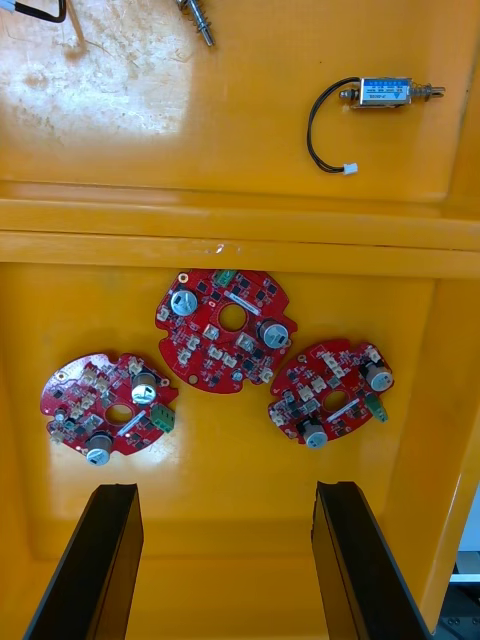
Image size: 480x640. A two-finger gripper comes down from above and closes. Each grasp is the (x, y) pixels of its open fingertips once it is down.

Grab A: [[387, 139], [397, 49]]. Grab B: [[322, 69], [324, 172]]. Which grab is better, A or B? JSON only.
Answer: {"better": "A", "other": "misses"}

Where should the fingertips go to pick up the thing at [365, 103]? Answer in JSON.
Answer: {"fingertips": [[388, 128], [395, 61]]}

